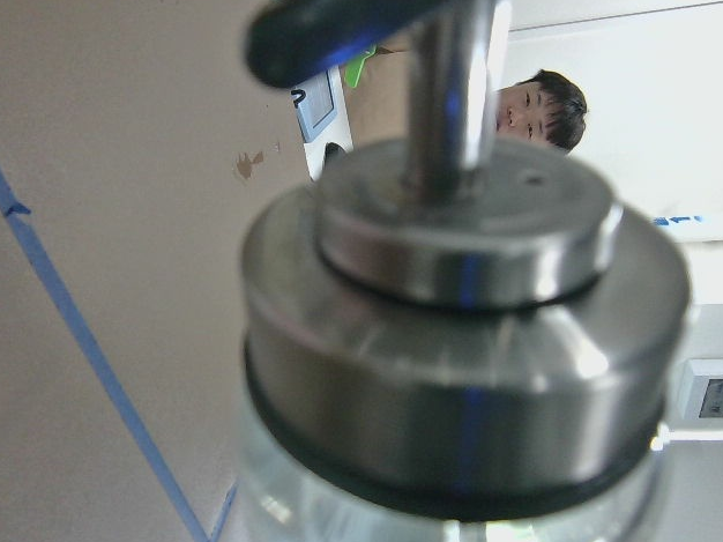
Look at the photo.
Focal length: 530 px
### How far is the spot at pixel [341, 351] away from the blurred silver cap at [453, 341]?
4.2 cm

